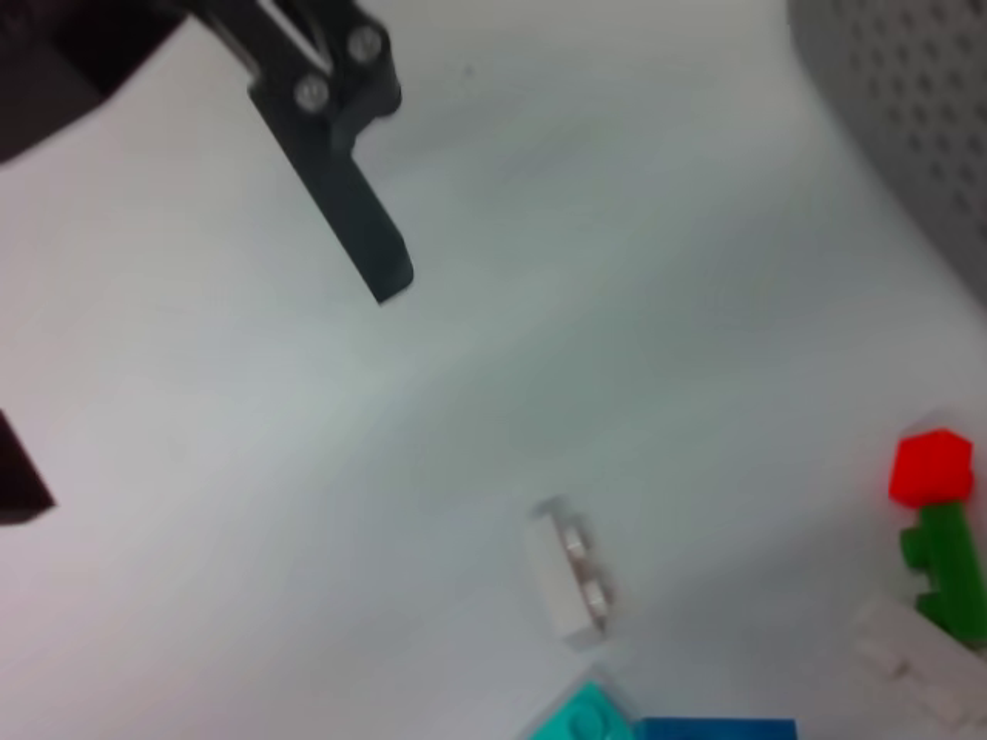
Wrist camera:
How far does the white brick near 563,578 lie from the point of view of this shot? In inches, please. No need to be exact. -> 10 in.
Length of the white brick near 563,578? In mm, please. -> 42 mm.
